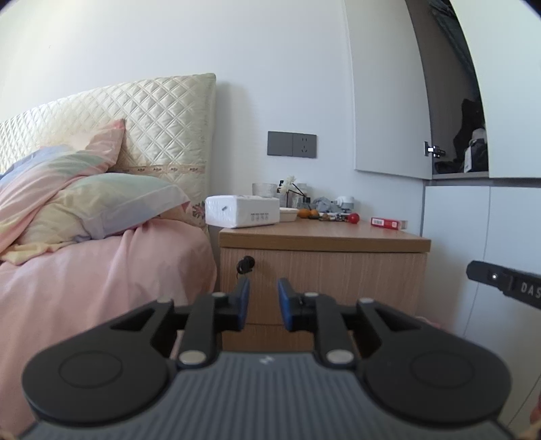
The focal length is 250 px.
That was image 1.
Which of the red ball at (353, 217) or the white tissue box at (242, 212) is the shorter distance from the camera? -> the white tissue box
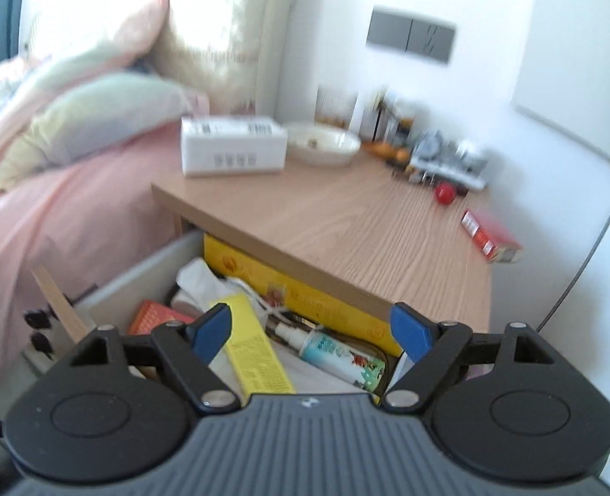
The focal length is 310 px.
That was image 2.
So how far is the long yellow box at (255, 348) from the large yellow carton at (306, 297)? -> 9.2 cm
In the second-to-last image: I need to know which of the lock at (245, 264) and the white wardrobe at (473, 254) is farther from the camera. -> the white wardrobe
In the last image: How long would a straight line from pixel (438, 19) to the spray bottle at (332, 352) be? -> 60.3 cm
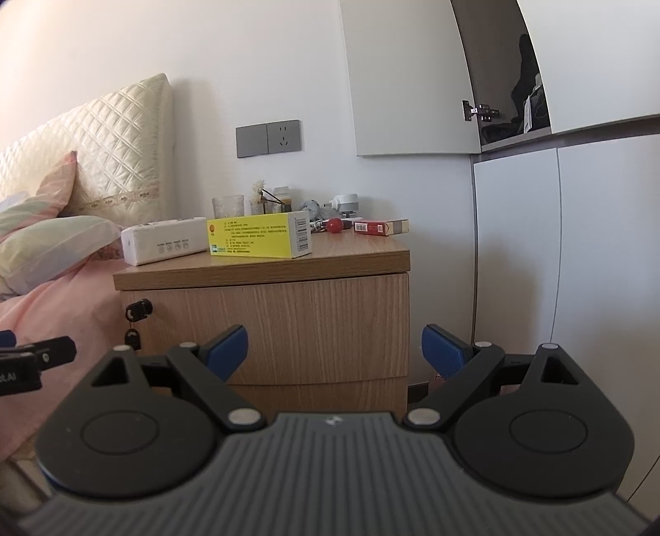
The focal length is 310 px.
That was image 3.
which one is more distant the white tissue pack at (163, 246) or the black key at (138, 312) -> the white tissue pack
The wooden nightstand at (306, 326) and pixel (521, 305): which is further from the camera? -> pixel (521, 305)
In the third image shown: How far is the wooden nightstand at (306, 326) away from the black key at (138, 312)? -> 22.3 cm
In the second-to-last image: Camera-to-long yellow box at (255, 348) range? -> 27.7 cm
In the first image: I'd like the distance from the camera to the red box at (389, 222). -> 55.8 cm
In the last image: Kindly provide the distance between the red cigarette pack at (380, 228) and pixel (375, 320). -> 16.8 cm
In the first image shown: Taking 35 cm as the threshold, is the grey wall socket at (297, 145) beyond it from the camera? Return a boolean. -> true
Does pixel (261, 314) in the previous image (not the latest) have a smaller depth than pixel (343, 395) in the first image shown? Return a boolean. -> false
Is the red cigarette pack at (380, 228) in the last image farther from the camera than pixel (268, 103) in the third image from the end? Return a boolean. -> false
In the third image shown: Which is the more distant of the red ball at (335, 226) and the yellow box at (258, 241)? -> the red ball
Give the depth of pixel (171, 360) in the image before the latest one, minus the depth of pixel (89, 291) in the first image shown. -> -12.4 cm
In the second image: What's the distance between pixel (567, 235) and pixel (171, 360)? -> 74.5 cm
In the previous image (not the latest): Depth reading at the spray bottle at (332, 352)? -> 32.3 cm
